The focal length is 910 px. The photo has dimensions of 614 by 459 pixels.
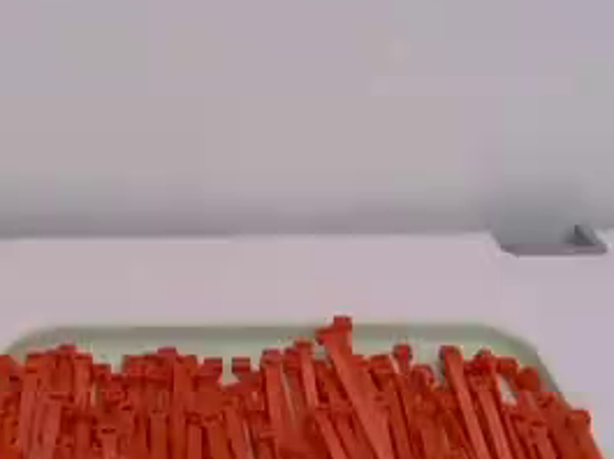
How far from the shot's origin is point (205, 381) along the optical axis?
0.426m

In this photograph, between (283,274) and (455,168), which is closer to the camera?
(283,274)

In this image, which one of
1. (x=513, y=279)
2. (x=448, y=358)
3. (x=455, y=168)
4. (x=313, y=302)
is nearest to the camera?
(x=448, y=358)

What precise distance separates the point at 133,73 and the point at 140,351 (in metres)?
0.183

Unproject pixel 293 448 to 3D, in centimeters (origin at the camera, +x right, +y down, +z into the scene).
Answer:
(-0.6, 9.3, 38.1)

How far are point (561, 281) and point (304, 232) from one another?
0.163 metres

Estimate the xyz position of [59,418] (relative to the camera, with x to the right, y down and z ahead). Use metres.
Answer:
(-0.106, 0.081, 0.374)

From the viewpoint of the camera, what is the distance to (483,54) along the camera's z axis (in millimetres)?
574

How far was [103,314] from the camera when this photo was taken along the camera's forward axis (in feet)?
1.567

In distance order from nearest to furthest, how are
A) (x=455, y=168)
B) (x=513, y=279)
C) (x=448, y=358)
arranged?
1. (x=448, y=358)
2. (x=513, y=279)
3. (x=455, y=168)

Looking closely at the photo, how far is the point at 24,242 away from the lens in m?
0.543

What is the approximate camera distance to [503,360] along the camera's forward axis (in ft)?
1.513

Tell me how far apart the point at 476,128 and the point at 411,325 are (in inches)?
6.71

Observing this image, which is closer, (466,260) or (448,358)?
(448,358)

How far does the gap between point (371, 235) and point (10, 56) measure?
0.256m

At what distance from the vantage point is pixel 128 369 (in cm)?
42.1

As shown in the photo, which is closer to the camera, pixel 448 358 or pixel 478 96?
pixel 448 358

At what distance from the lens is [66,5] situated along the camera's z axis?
0.520 m

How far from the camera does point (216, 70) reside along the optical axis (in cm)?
55.1

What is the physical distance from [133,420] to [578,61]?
362 millimetres

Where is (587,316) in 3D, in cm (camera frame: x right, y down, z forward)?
(15.1, 4.9, 51.4)

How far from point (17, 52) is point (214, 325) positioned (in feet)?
0.680

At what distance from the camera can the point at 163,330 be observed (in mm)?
454
